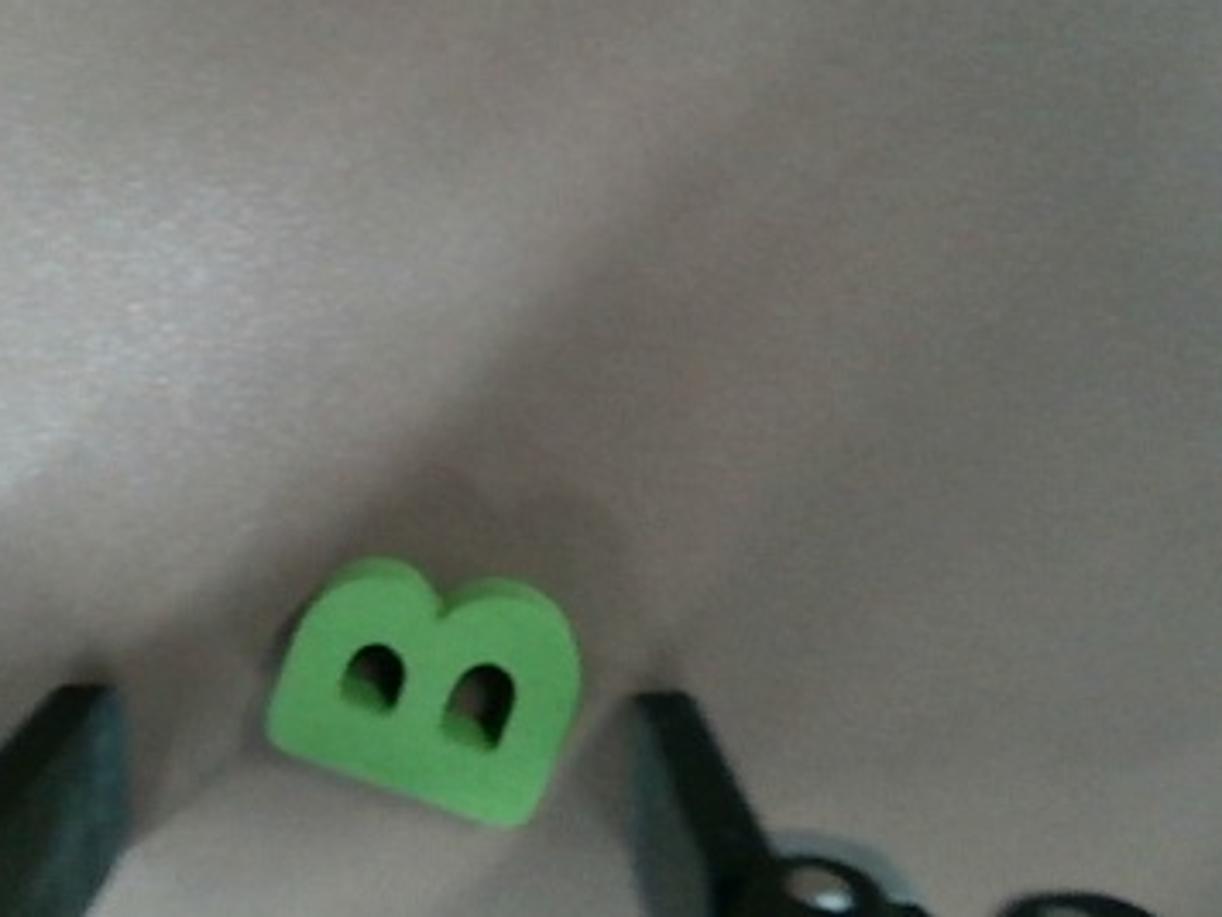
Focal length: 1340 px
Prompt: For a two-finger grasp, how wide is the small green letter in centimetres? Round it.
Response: Roughly 3 centimeters

